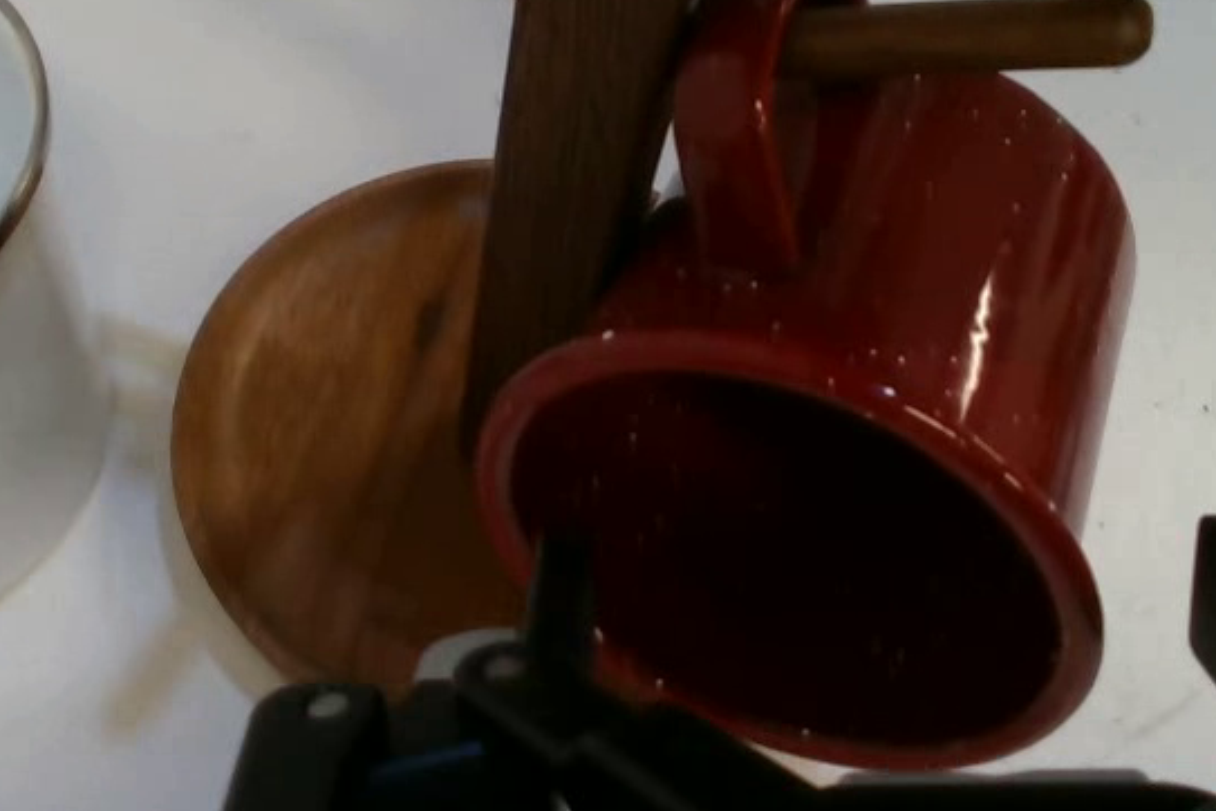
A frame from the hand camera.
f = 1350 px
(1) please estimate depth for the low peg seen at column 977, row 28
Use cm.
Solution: 17.4 centimetres
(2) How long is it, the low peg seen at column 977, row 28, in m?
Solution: 0.048 metres
